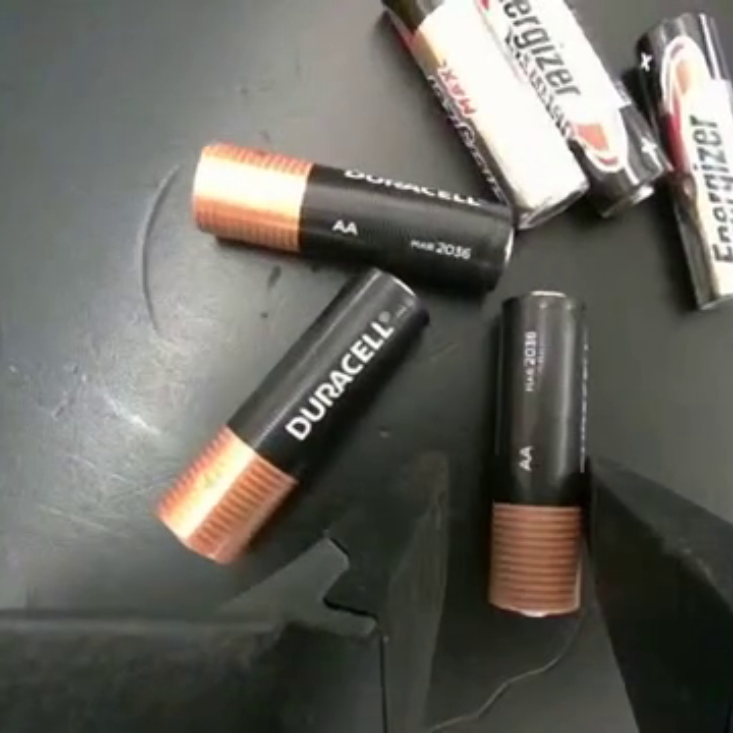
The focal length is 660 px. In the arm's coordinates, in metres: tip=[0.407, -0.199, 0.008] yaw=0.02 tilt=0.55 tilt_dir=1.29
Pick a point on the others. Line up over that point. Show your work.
Others: pixel (609, 92)
Spot straight below the gripper: (512, 489)
Gap right in the picture ~ 0.016 m
Gap up in the picture ~ 0.069 m
Picture right, in the arm's axes = (cos(yaw), sin(yaw)) = (cos(0.02), sin(0.02)) = (1.000, 0.020)
Picture up, in the arm's axes = (-sin(yaw), cos(yaw)) = (-0.020, 1.000)
Move = gap right * picture right + gap up * picture up = 0.016 * (1.000, 0.020) + 0.069 * (-0.020, 1.000) = (0.015, 0.069) m
Goal = tip + move = (0.407, -0.199) + (0.015, 0.069) = (0.422, -0.130) m
Length of the move = sqrt(0.015**2 + 0.069**2) = 0.071 m
Lined up already (within 0.02 m)? 0.071 >= 0.02, so no
